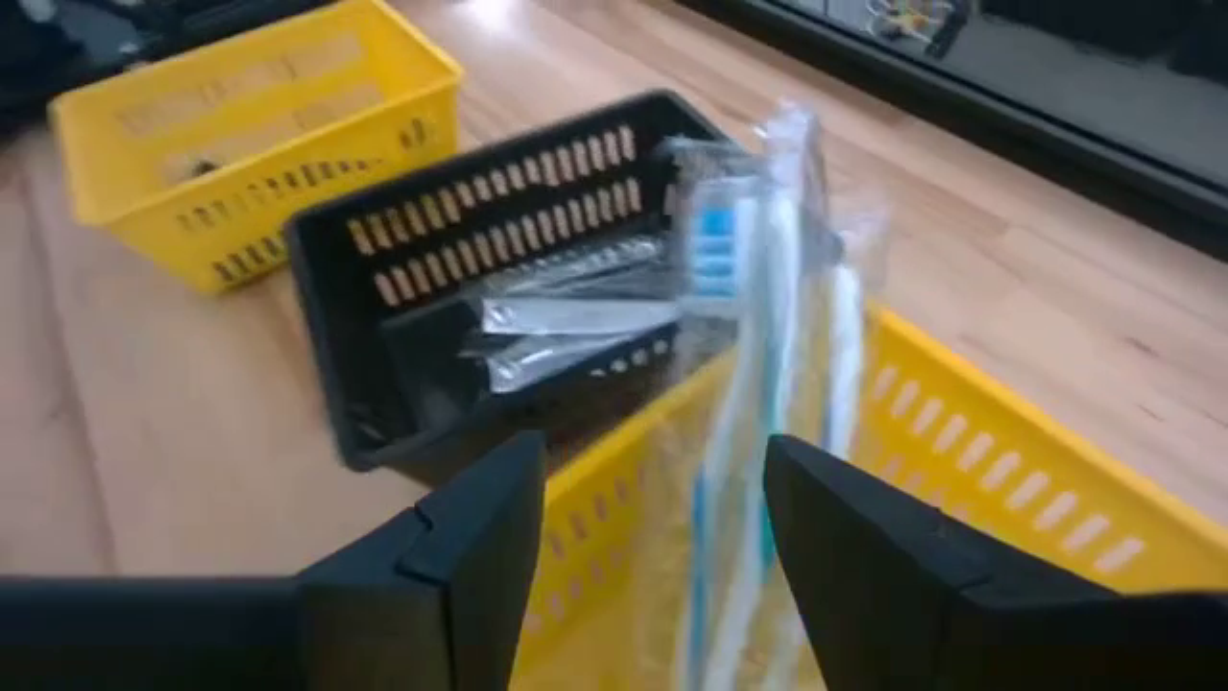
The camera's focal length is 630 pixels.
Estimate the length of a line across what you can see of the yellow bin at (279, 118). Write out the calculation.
True span: about 14.8 cm
Edges: (75, 214), (456, 87)
Apparent span = sqrt((456 - 75)^2 + (214 - 87)^2) = 402 px
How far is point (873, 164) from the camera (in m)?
0.301
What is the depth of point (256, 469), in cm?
21.8
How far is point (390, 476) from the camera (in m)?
0.213
